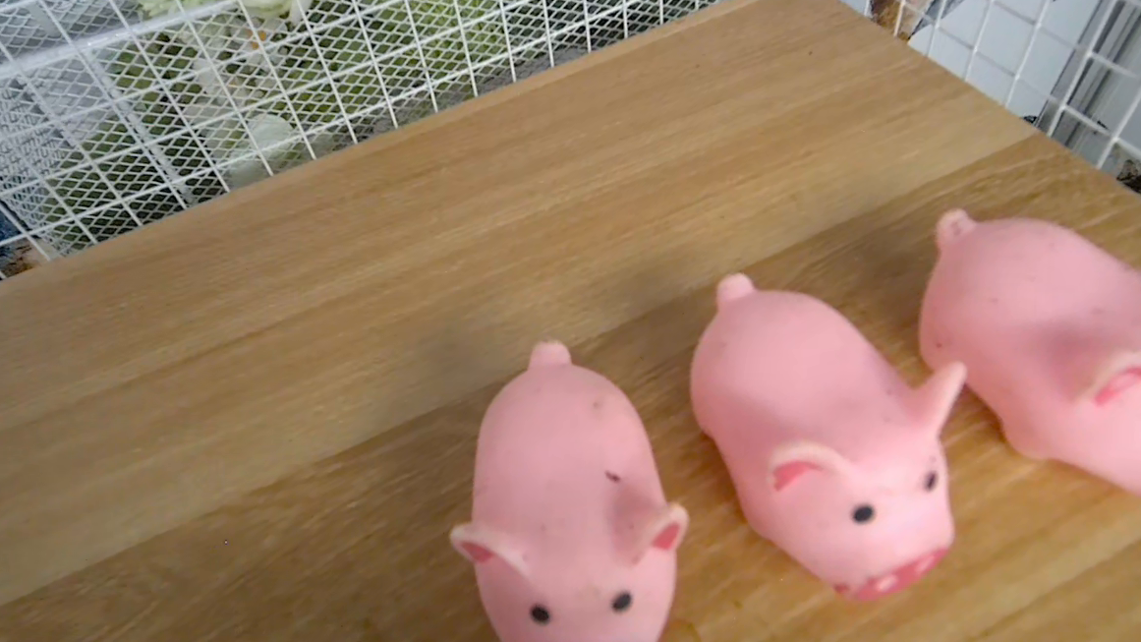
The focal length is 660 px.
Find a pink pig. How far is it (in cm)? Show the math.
Position in the image: (1096, 355)
Edges: (1065, 462), (1102, 251)
Apparent span = sqrt((1102 - 1065)^2 + (462 - 251)^2) = 214 px
Actual span: about 3.2 cm
Distance from the camera = focal length * actual span / apparent span = 660 * 3.2 / 214 = 9.9 cm
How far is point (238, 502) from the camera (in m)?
0.131
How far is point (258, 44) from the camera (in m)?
0.223
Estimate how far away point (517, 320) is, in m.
0.147
